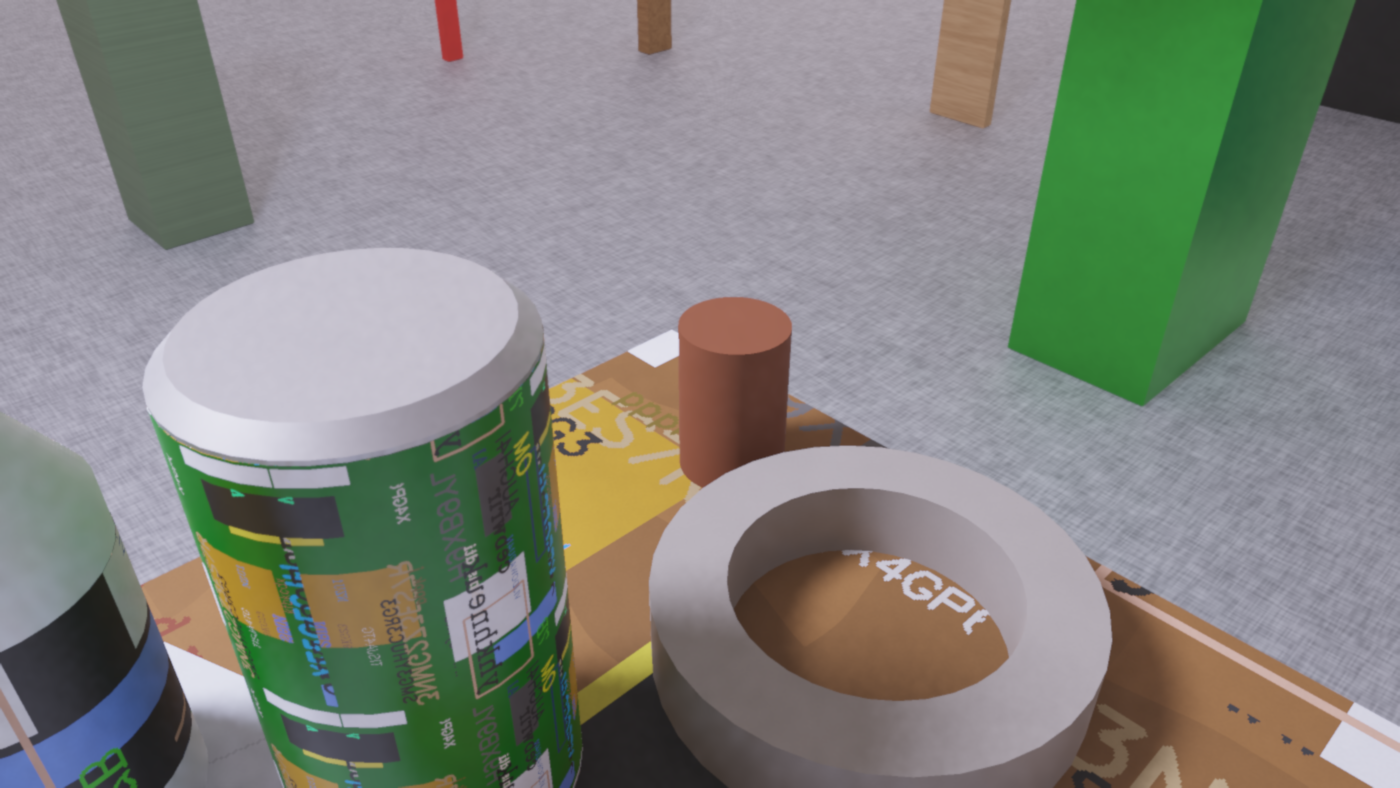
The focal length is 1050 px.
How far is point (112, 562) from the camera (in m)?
0.204
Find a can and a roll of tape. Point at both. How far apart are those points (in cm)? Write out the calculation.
Can: pixel (380, 517), depth ≈ 16.2 cm
Roll of tape: pixel (854, 736), depth ≈ 22.9 cm
Gap in the image plane ≈ 10.0 cm
Depth gap = 22.9 − 16.2 = 6.7 cm
Distance = √(gap in the image plane² + depth gap²) = √(10.0² + 6.7²) = 12.0 cm
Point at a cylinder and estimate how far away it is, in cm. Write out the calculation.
Position in the image: (731, 385)
Edge pixels: (679, 392), (787, 392)
Apparent size = 787 − 679 = 108 px
Physical size ≈ 3.3 cm
Distance = focal length × physical size ÷ apparent size = 1050 × 3.3 ÷ 108 = 32.1 cm
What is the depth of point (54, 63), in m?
3.128
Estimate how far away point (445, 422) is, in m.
0.160
